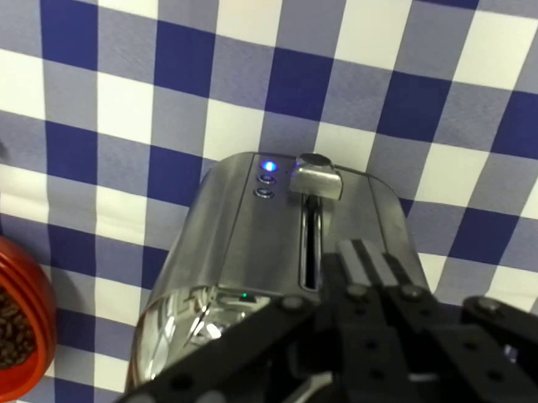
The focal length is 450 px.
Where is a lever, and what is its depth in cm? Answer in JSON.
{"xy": [317, 183], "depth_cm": 27.1}
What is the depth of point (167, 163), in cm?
34.5
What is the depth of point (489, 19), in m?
0.285
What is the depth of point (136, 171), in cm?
35.1
